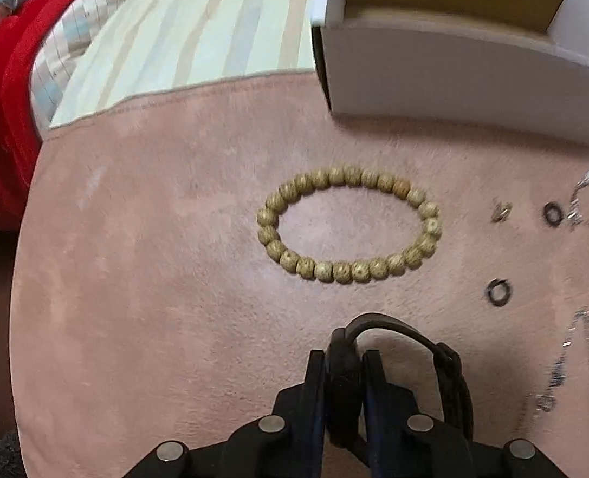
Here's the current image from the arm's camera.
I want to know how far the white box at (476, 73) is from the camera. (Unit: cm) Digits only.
13.7
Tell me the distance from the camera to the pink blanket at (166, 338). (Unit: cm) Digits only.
16.7
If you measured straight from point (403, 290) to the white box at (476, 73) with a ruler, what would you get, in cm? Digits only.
11.9
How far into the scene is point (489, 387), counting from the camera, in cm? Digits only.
12.9
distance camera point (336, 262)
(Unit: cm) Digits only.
16.0
